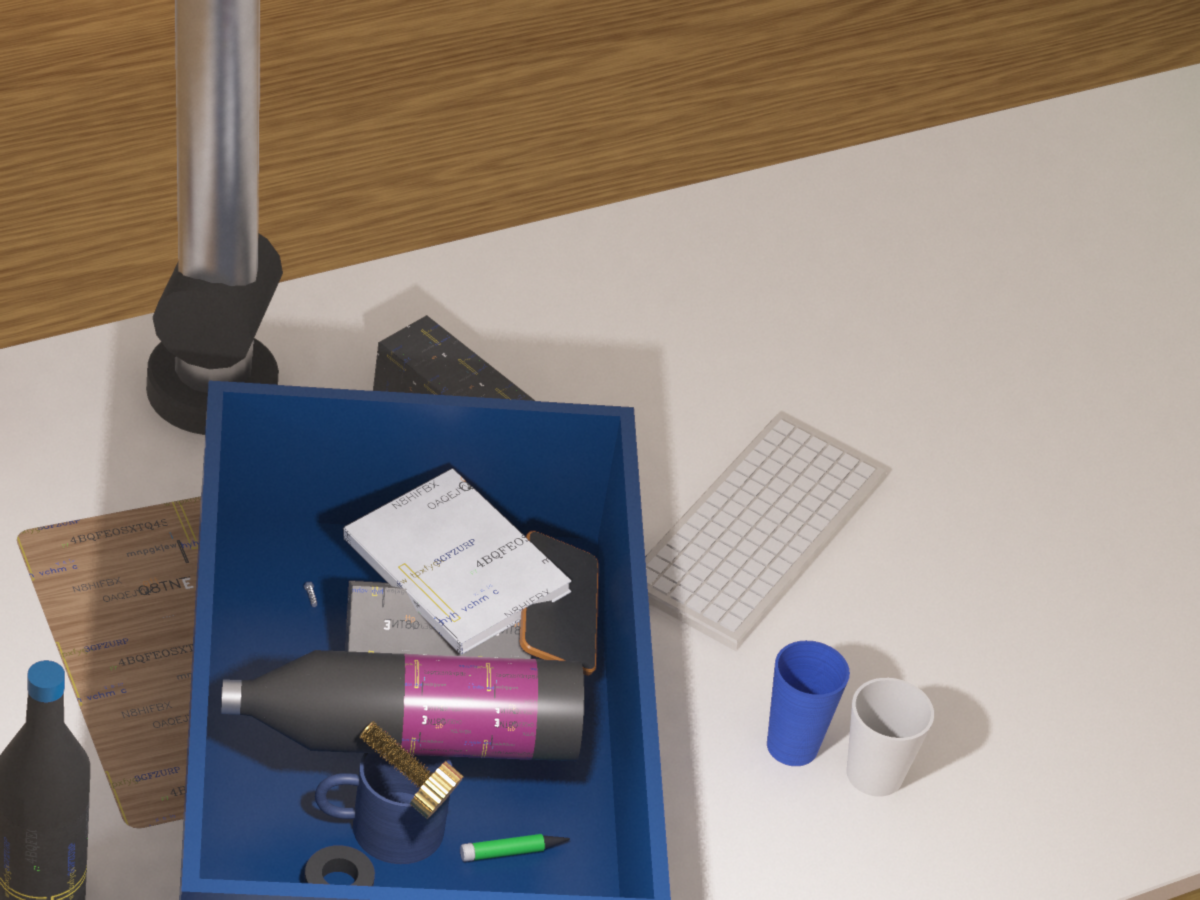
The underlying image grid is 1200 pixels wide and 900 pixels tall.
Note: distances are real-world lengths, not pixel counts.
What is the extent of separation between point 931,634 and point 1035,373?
1.356 ft

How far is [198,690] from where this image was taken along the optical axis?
2915mm

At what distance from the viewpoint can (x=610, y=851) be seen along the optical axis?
3.063 m

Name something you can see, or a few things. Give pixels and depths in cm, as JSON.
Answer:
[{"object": "bottle", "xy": [420, 703], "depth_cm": 294.9}, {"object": "cup", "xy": [804, 700], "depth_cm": 309.0}]

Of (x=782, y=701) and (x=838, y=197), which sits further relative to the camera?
(x=838, y=197)

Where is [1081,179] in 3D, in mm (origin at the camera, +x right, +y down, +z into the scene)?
(541, -304, 3848)

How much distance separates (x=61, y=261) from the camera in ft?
15.091

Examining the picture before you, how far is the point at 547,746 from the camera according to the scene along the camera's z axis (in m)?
2.972

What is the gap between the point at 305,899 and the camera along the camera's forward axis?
2.775m

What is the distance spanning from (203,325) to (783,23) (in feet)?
6.823

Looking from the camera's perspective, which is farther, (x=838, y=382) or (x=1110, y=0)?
(x=1110, y=0)

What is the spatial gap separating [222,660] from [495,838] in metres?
0.317

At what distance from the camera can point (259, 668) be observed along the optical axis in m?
3.165

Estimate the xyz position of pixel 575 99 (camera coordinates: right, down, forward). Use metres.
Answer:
(-0.036, -0.511, 4.992)

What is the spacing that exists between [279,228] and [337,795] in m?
1.759

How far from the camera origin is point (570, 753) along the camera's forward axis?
2980 millimetres

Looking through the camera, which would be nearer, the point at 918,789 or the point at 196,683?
the point at 196,683

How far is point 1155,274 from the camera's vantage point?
3745 millimetres
